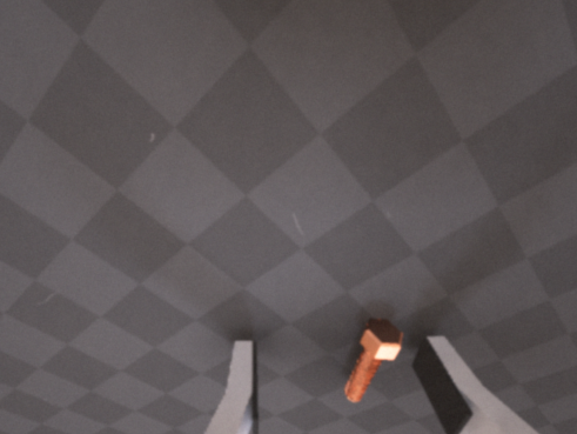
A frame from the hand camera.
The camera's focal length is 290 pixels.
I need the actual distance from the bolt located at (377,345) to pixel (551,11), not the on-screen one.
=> Close to 0.102 meters.
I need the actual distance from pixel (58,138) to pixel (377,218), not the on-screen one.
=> Close to 0.094 meters.
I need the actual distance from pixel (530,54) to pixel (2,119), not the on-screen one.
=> Close to 0.130 meters.
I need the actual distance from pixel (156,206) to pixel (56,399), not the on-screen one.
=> Close to 0.138 meters.
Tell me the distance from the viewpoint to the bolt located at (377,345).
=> 0.109 meters from the camera.
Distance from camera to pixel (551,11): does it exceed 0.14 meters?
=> no
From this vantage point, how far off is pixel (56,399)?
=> 0.137 meters.
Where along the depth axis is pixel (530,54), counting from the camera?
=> It's 0.073 meters away.
